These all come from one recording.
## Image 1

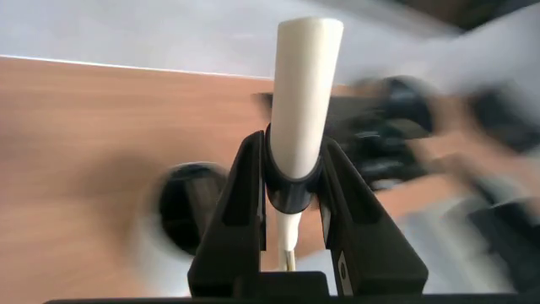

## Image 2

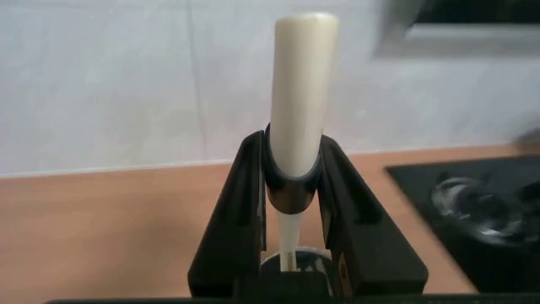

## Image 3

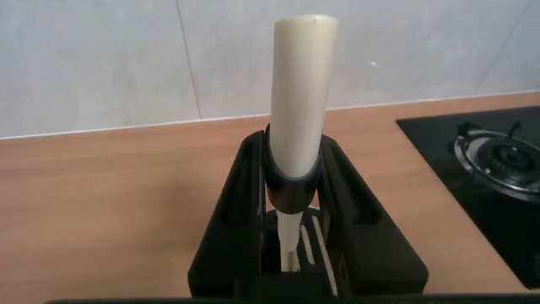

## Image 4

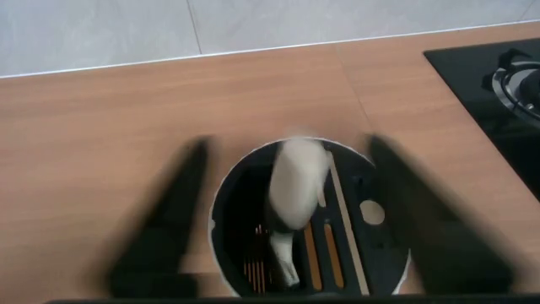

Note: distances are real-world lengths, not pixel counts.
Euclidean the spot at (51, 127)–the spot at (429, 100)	0.737 m
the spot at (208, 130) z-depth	0.510 m
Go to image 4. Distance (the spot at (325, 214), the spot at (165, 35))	0.584 m
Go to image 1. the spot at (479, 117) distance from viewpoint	1.362 m
